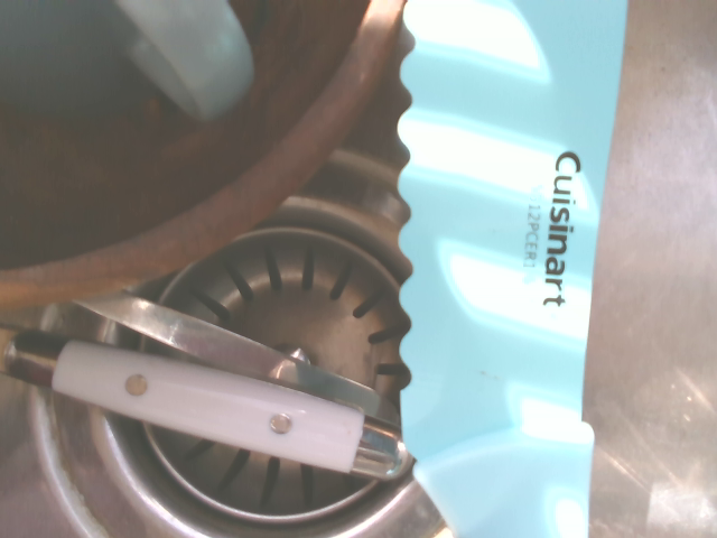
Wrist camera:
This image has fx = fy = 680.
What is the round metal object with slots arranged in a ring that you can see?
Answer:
A sink drain strainer
Please report the distance between the lens and the drain strainer located at column 280, row 336. In mm, please. Just the number.
Answer:
206
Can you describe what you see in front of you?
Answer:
I'm looking down into a metal sink with a slotted strainer in its drain. A light blue Cuisinart knife with a wavy edge lies on the right, and a utensil with a white handle rests over the drain. At the upper left is a brown, round-rimmed vessel with a grey-blue item inside it.
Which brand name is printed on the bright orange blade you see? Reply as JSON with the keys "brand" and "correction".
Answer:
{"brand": "Cuisinart", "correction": "The blade is light blue, not bright orange."}
From where this photo was taken, how far away is the surface at column 354, row 298 (mm)? Just the number.
Answer:
205
The surface at column 340, row 241 — depth (mm)? Just the number.
Answer:
206
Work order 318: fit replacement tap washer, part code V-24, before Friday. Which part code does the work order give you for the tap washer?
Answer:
V-24
